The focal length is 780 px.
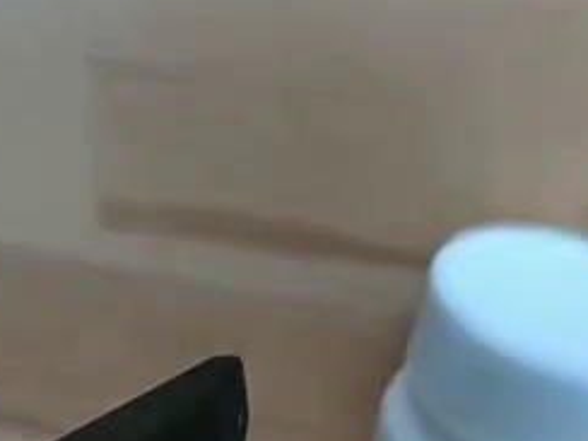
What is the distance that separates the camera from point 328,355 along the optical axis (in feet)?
0.413

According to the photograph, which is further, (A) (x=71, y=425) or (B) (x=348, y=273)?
(A) (x=71, y=425)

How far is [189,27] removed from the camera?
10.8 centimetres

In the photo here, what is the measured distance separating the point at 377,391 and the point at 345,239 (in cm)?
2.8

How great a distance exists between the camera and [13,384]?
14.2 cm

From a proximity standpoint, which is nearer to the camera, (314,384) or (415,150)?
(415,150)

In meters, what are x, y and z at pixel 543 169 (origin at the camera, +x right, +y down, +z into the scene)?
(0.035, -0.007, 0.105)

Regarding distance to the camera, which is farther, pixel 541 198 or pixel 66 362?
pixel 66 362

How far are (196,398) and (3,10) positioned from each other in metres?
0.059

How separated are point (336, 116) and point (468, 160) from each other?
0.019 m

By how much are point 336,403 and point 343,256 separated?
0.028m

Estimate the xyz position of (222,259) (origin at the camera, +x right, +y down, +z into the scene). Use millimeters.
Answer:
(-10, 6, 123)

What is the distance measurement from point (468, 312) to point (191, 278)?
4.7 centimetres

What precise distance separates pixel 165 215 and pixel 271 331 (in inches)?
0.96

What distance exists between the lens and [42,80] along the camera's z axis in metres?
0.116

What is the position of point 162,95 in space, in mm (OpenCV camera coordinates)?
(-17, -17, 113)

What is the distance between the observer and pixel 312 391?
13.0 cm

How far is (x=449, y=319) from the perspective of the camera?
0.098m

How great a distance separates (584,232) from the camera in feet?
0.354

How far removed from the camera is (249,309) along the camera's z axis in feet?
0.412

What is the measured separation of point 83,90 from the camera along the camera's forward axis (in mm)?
116
